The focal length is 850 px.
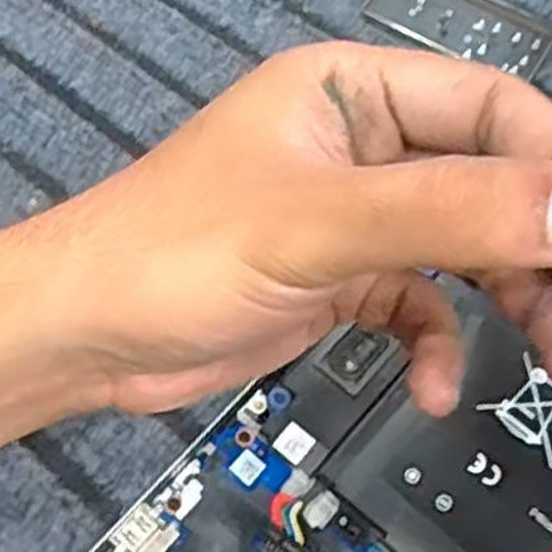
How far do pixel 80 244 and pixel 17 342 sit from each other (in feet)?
0.092

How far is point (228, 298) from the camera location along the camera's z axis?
174mm

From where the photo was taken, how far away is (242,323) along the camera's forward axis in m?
0.178

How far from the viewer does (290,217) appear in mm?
168

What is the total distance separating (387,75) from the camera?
18.8cm

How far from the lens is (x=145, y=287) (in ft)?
0.581

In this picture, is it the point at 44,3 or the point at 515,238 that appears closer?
the point at 515,238

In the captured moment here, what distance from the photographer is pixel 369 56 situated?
0.620ft

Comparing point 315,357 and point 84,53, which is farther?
point 84,53

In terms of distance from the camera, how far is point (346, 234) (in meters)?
0.164

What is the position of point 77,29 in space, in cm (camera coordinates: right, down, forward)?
(-8.8, -10.9, 36.8)

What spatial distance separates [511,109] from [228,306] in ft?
0.239

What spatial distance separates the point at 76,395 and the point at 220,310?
5.5 cm

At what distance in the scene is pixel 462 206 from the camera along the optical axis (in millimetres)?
156

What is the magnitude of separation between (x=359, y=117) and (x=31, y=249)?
0.261ft

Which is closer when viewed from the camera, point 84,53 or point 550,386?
point 550,386

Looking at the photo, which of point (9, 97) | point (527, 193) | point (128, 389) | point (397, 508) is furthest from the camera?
point (9, 97)

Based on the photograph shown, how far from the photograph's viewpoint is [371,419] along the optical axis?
0.912 feet

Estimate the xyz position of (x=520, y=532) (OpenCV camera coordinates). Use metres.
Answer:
(0.072, 0.075, 0.264)

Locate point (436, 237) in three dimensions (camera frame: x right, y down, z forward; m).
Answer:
(0.030, -0.007, 0.159)

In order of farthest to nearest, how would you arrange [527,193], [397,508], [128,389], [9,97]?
[9,97], [397,508], [128,389], [527,193]

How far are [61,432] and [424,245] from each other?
0.168 m

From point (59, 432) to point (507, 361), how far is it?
150mm
